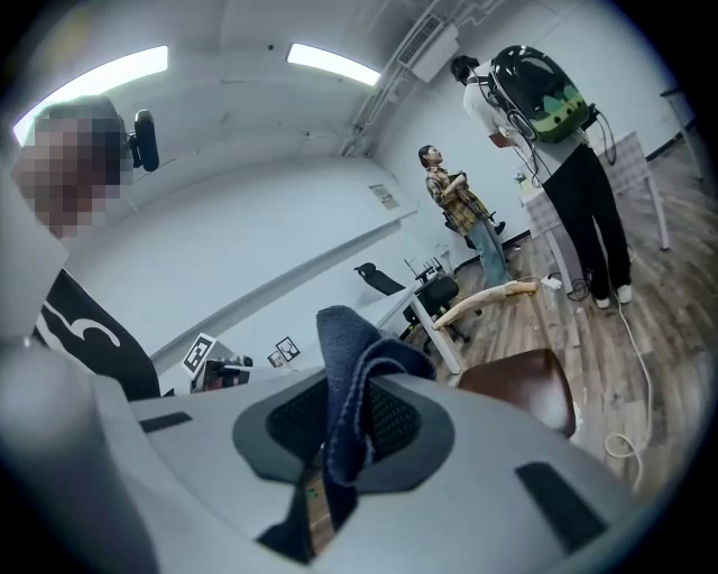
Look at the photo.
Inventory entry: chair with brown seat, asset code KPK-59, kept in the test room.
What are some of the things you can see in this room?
There are people, tables, chairs, a dark blue cloth, a backpack, a white cable and ceiling lights.

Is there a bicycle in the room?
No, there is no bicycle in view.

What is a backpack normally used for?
Carrying things on your back.

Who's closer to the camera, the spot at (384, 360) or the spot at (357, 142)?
The spot at (384, 360), I think.

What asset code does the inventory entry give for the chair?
The chair's asset code is KPK-59.

